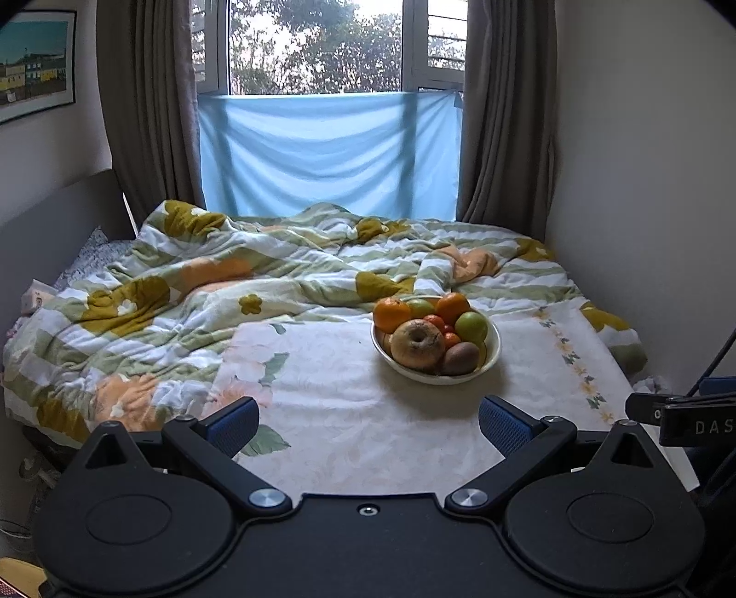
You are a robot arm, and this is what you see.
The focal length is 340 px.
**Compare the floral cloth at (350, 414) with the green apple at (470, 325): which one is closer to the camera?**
The floral cloth is in front.

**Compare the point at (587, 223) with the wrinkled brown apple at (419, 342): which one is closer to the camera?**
The wrinkled brown apple at (419, 342) is in front.

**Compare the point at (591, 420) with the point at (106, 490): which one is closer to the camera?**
The point at (106, 490) is in front.

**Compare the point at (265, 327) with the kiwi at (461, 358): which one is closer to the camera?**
The kiwi at (461, 358) is in front.

